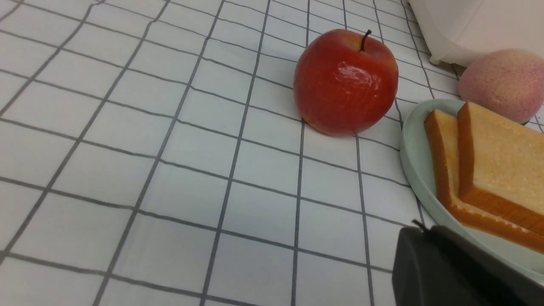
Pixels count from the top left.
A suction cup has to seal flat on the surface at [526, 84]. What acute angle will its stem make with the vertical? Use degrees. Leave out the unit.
54
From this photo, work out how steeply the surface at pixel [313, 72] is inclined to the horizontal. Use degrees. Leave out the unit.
74
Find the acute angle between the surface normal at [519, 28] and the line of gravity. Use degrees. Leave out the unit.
85
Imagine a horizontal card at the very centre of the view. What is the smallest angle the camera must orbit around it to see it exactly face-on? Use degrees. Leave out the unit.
46
